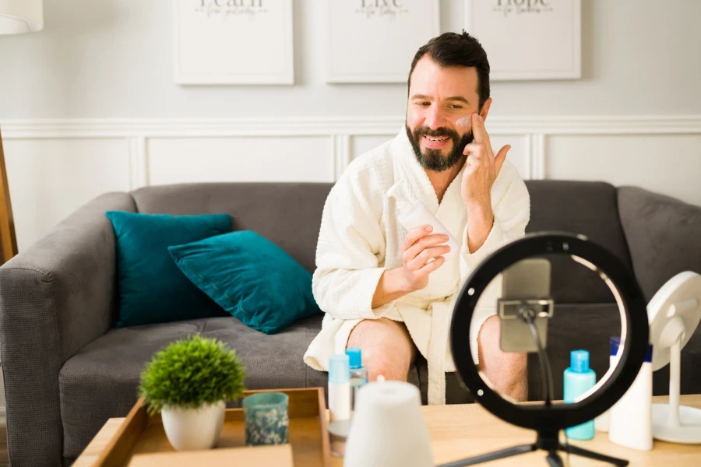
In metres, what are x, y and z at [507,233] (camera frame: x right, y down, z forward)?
(0.42, 0.00, 1.86)

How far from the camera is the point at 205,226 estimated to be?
229 centimetres

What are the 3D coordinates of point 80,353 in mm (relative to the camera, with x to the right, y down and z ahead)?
(-697, 311, 1807)

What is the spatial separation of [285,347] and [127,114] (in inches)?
52.0

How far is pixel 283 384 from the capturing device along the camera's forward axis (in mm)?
1732

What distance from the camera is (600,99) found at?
107 inches

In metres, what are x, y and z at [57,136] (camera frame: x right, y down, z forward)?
(-1.12, -0.37, 2.66)

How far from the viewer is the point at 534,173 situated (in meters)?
2.74

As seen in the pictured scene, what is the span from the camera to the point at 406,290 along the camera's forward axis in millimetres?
1638

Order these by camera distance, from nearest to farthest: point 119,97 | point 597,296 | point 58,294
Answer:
point 58,294, point 597,296, point 119,97

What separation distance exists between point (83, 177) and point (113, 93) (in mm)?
345

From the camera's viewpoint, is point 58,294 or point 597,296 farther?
point 597,296

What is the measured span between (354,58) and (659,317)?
1.78m

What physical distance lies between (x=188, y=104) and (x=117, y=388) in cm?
131

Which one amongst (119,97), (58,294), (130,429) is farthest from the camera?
(119,97)

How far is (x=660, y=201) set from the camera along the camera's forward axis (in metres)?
2.33

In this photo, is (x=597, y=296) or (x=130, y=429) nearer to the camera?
(x=130, y=429)

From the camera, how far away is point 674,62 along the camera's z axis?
8.95 feet

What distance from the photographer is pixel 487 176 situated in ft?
5.81

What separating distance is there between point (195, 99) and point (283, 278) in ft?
3.14

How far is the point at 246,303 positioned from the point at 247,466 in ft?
3.59

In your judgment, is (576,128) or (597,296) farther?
(576,128)

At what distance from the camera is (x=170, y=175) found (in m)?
2.72
